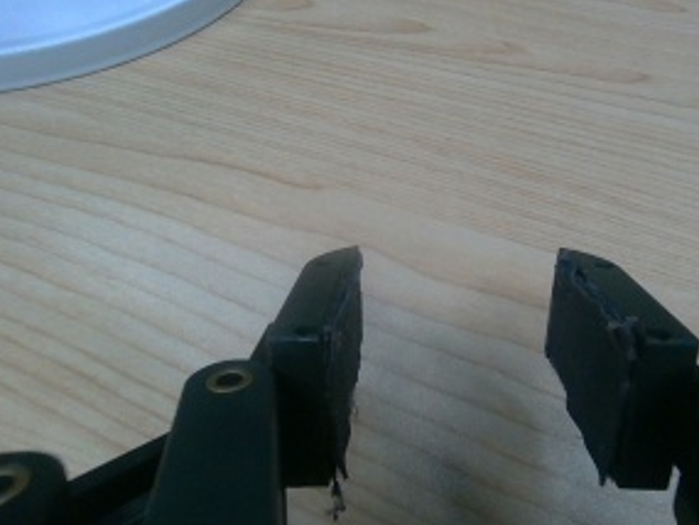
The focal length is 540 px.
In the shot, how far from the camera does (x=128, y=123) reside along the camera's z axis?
177 mm

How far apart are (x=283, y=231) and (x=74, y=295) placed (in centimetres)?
5.3

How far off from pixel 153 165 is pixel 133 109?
0.098 ft

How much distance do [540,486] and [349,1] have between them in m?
0.20

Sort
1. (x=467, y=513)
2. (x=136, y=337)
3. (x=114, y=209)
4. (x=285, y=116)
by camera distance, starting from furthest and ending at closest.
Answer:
(x=285, y=116) > (x=114, y=209) > (x=136, y=337) > (x=467, y=513)

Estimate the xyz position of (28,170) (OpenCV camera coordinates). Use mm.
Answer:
(-93, -27, 166)

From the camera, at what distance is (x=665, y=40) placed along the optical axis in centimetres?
19.8

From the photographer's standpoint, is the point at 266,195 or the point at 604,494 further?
the point at 266,195

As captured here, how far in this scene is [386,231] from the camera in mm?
145

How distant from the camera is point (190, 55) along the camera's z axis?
0.656ft

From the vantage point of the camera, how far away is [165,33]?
20.0cm

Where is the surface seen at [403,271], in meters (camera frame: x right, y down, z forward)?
(0.014, 0.002, 0.138)

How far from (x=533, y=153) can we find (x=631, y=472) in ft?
0.37

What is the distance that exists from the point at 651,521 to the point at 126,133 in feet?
0.57

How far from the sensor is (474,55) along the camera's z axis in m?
0.20

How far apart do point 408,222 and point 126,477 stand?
0.325 feet

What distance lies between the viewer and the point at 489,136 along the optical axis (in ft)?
0.55

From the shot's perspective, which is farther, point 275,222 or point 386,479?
point 275,222

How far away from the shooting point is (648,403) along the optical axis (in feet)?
0.22

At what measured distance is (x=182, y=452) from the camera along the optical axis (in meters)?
0.06

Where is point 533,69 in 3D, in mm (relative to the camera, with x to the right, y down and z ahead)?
(67, -70, 189)

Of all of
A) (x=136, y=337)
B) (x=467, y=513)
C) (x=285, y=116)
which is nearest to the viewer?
(x=467, y=513)
